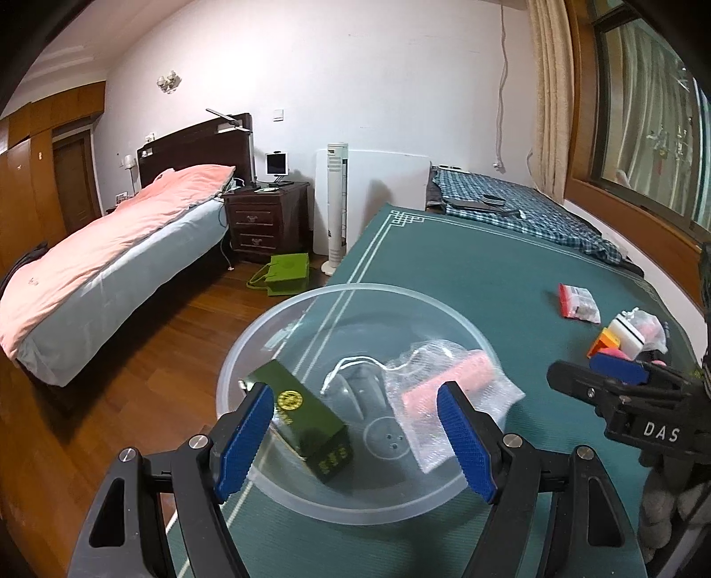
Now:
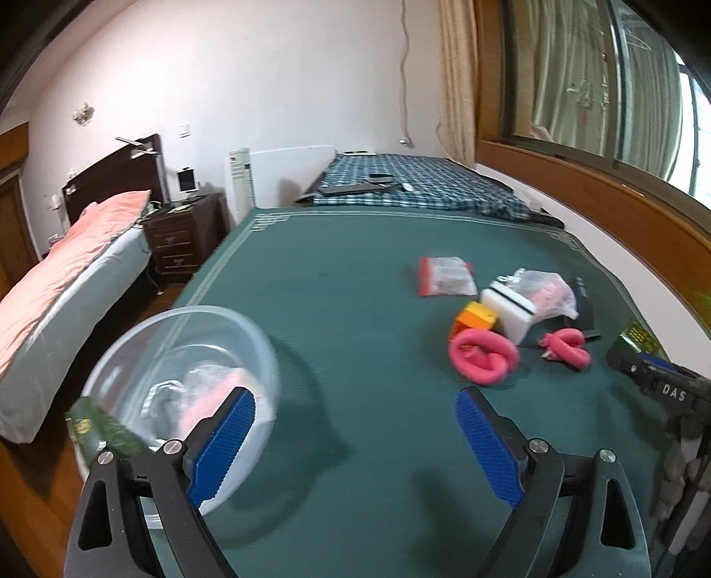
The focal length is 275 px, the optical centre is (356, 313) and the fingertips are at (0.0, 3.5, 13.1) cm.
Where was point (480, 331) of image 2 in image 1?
[614, 350]
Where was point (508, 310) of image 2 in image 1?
[628, 338]
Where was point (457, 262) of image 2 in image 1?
[586, 293]
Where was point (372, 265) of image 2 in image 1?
[518, 282]
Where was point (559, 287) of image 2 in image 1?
[657, 327]
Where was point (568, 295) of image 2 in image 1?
[661, 335]
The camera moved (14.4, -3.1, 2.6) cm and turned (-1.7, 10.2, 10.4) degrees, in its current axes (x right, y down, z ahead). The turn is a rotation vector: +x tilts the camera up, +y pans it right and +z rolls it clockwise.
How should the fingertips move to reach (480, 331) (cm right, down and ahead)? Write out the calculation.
Match in image 1: (614, 350)
Lens distortion: too large to triangulate
Estimated depth ~ 22.2 cm
Right of the camera ~ 10.8 cm
Down from the camera ~ 1.6 cm
Offset = (right, down, depth) - fingertips = (10.8, 1.6, 22.2) - (0.0, 3.5, 13.1) = (10.8, -1.9, 9.1) cm
Between the fingers? no
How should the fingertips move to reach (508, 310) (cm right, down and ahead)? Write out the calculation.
Match in image 1: (628, 338)
Lens distortion: too large to triangulate
Estimated depth ~ 23.8 cm
Right of the camera ~ 14.7 cm
Down from the camera ~ -0.3 cm
Offset = (right, down, depth) - fingertips = (14.7, -0.3, 23.8) - (0.0, 3.5, 13.1) = (14.7, -3.8, 10.7) cm
Between the fingers? no
